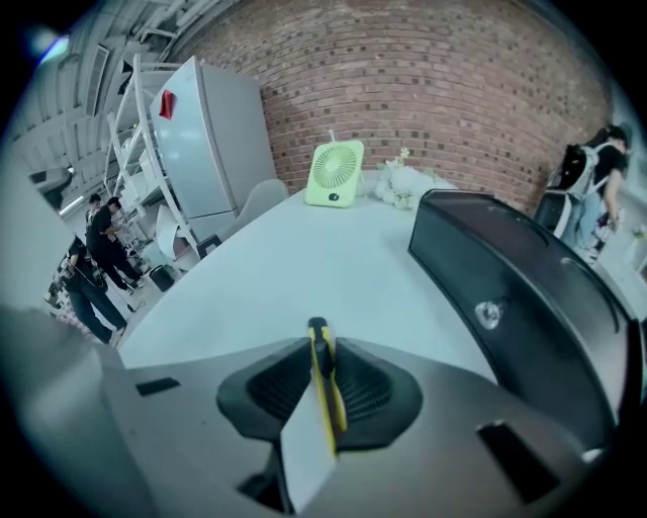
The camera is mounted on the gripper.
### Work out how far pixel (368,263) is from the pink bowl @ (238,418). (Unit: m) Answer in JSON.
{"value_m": null}

### Checking: how far is pixel (234,341) from my camera right now, in m? Answer in JSON.
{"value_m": 0.12}

### Work out which of pixel (256,175) and the table @ (302,264) is closer to the camera. Answer in JSON.
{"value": "table @ (302,264)"}

